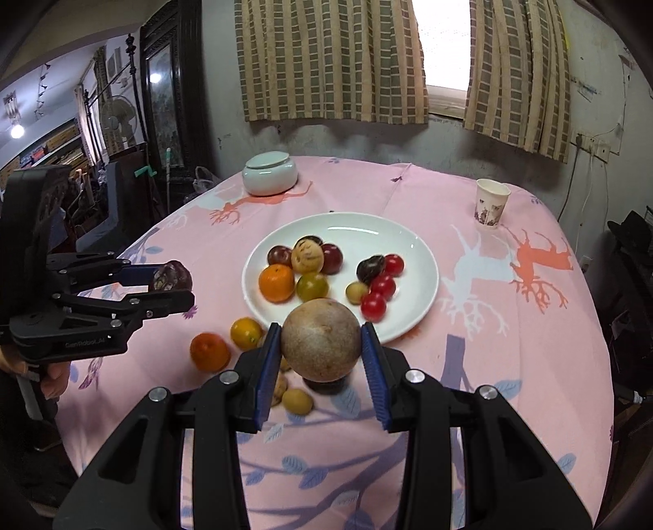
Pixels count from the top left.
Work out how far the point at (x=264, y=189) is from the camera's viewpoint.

~56.1cm

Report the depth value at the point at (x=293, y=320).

~11.3cm

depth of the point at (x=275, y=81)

~93.0cm

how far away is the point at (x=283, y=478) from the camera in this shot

~16.1cm

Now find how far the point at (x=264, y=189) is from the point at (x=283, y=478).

~55.4cm

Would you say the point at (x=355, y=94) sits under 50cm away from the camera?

No

